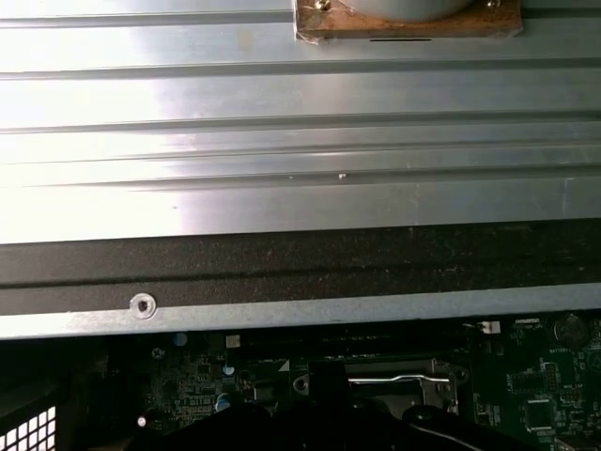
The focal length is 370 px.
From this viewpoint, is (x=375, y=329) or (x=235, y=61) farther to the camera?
(x=235, y=61)

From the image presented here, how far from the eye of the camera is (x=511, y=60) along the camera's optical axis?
26.4cm

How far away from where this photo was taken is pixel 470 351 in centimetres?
21.9

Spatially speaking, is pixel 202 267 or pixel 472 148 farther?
pixel 472 148

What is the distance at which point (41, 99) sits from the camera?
9.82 inches

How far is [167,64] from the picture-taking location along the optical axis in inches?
10.03

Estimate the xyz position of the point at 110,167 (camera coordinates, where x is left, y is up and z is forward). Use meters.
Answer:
(0.128, 0.042, 0.248)

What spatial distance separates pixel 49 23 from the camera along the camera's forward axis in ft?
0.84

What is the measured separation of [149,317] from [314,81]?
0.738 feet

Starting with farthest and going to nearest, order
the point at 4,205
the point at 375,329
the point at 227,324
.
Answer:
1. the point at 4,205
2. the point at 375,329
3. the point at 227,324

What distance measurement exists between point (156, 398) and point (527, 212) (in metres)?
0.27

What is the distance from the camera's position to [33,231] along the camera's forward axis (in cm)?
24.2

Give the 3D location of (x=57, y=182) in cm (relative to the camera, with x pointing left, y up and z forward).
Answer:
(16.3, 3.2, 24.6)

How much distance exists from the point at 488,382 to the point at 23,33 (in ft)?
1.25

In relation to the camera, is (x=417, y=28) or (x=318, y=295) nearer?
(x=318, y=295)

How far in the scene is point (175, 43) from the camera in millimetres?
256

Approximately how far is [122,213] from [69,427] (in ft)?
0.41

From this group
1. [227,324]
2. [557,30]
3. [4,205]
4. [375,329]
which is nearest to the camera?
[227,324]

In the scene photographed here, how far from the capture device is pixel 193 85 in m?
0.25

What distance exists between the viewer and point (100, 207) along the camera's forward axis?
0.25 meters

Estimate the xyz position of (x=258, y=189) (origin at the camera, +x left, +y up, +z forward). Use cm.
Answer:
(2.8, 2.7, 25.1)

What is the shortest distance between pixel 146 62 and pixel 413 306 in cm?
25.7

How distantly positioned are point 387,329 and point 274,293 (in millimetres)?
162
